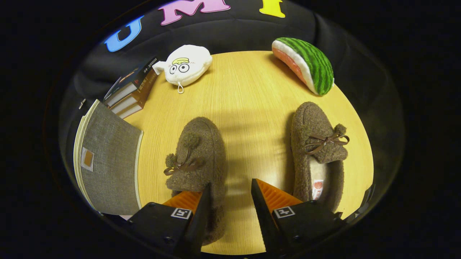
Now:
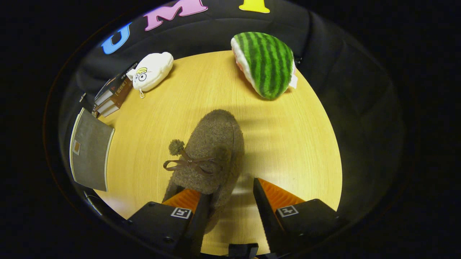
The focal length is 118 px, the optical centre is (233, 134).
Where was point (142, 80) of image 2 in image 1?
[183, 72]
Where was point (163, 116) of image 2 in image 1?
[229, 110]
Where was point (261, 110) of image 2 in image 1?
[317, 105]
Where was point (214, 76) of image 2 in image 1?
[265, 73]
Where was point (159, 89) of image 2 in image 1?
[200, 84]
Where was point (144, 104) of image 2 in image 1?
[187, 99]
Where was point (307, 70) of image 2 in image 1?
hidden
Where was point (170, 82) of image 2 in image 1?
[213, 76]
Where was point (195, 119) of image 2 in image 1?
[273, 112]
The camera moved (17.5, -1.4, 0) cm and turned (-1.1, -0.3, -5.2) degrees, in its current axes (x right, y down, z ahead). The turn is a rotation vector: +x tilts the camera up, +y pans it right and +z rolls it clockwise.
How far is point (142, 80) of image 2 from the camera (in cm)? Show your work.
Match in image 1: (183, 72)
Lens distortion: too large to triangulate
Estimated depth ≈ 25.7 cm
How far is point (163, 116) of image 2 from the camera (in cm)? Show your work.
Match in image 1: (229, 110)
Lens distortion: too large to triangulate
Estimated depth ≈ 25.8 cm
